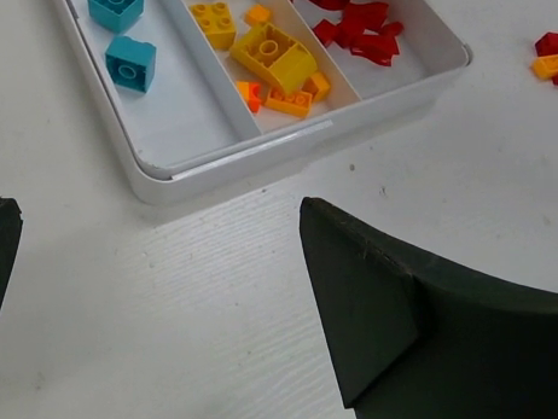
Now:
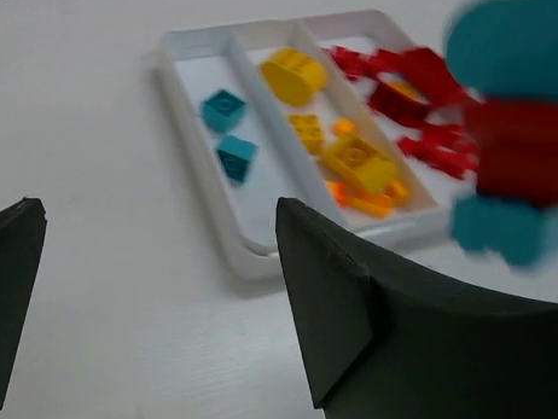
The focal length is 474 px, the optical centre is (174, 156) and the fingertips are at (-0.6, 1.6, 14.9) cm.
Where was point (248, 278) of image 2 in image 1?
[152, 203]
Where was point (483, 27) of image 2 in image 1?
out of view
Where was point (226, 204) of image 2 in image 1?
[119, 122]
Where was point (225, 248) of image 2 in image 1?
[125, 171]
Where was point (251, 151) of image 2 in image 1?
[149, 54]
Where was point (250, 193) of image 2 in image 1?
[149, 105]
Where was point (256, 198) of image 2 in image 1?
[160, 109]
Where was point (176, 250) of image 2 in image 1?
[71, 180]
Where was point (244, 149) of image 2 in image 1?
[140, 52]
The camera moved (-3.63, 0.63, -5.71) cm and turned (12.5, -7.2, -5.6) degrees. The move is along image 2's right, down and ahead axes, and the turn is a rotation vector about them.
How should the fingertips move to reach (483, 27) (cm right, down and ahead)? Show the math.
In image 1: out of view, so can't triangulate
Depth by eye ≈ 17.4 cm
Right of the camera ≈ 11.5 cm
Down from the camera ≈ -4.8 cm
Offset = (right, down, depth) - fingertips = (11.5, -4.8, 17.4) - (-0.6, 1.6, 14.9) = (12.1, -6.4, 2.5) cm
If I closed now, would that point be between the fingertips? no
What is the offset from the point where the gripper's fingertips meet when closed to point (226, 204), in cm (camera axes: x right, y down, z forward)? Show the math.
In image 1: (119, 122)
Lens distortion: small
Without the rotation = (119, 122) rotated by (-12.5, 7.2, 5.6) degrees = (177, 224)
Disparity in x = 177 - 226 = -49 px
Pixels from centre = 177 - 174 = 3 px
Depth = (focal length × move right - pixels from centre × move ahead) / disparity = (474 × (-3.63) - 3 × (-5.71)) / (-49) = (-1720.62 - (-17.13)) / (-49) = -1703.49 / (-49) = 34.8 cm
Right of the camera = (x - centre x) × depth / focal length = (226 - 174) × 34.8 / 474 = 3.8 cm
Down from the camera = (y - centre y) × depth / focal length = (204 - 156) × 34.8 / 474 = 3.5 cm
Offset = (right, down, depth) - fingertips = (3.8, 3.5, 34.8) - (-0.6, 1.6, 14.9) = (4.4, 1.9, 19.9) cm
If I closed now, would that point be between the fingertips? no
